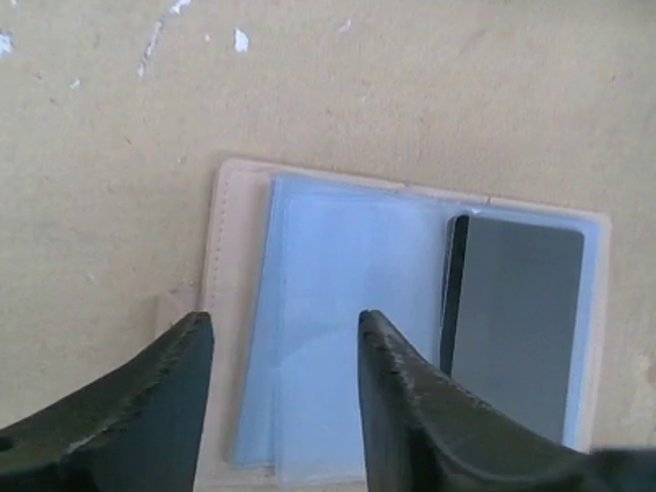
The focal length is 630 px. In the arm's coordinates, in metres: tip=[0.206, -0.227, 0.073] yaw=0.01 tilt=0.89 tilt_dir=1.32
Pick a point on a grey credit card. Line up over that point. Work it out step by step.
Grey credit card: pixel (513, 271)
Where the gripper would land: (233, 300)
Error right in the picture ≈ 0.099 m
Error up in the picture ≈ 0.008 m
Picture right, in the arm's axes = (cos(yaw), sin(yaw)) = (cos(0.01), sin(0.01)) = (1.000, 0.010)
Picture up, in the arm's axes = (-sin(yaw), cos(yaw)) = (-0.010, 1.000)
Move = error right * picture right + error up * picture up = 0.099 * (1.000, 0.010) + 0.008 * (-0.010, 1.000) = (0.099, 0.009) m
Goal = tip + move = (0.206, -0.227) + (0.099, 0.009) = (0.305, -0.218) m
Length of the move = sqrt(0.099^2 + 0.009^2) = 0.099 m
Lined up before the move (within 0.02 m)? 0.099 >= 0.02, so no
